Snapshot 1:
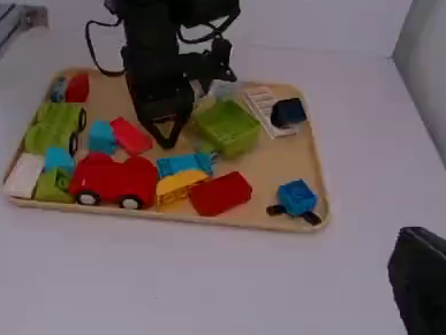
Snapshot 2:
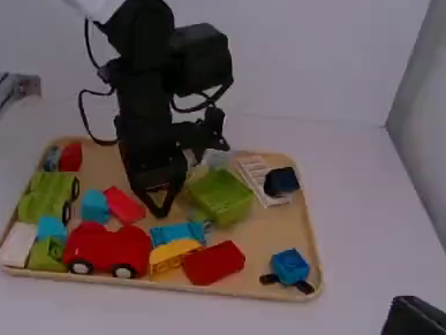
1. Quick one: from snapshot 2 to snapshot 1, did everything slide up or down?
up
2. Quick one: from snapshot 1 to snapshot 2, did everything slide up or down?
down
